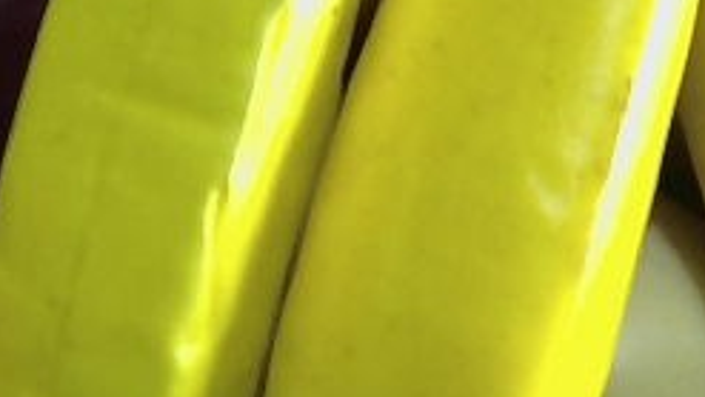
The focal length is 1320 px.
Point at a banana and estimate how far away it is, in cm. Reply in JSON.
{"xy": [483, 192], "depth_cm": 15.2}
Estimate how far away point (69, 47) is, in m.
0.16
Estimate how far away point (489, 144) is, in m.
0.15
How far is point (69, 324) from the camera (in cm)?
15.9
